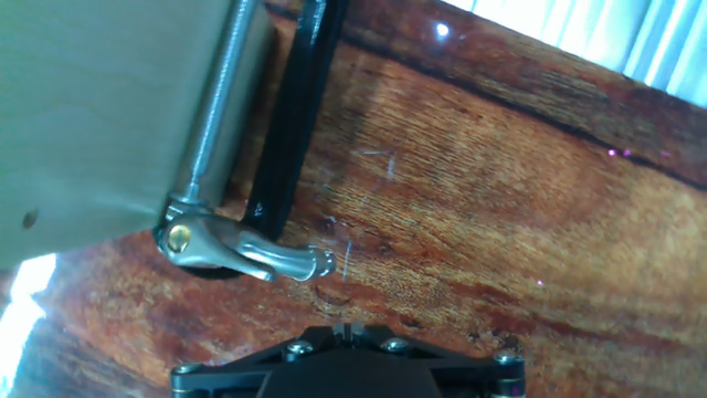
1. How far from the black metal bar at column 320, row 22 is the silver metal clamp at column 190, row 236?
about 21.6 cm
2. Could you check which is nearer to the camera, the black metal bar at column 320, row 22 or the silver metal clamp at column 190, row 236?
the silver metal clamp
